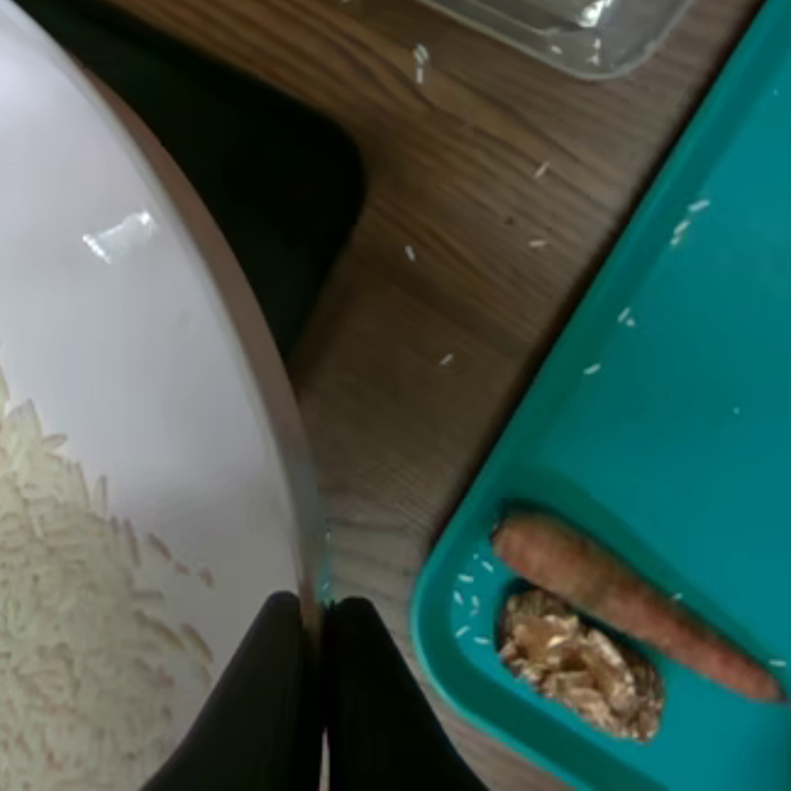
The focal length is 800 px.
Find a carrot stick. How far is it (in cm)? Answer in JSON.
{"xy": [570, 567], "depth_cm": 28.8}
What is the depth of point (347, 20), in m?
0.306
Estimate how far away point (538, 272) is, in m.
0.302
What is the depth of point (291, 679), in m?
0.072
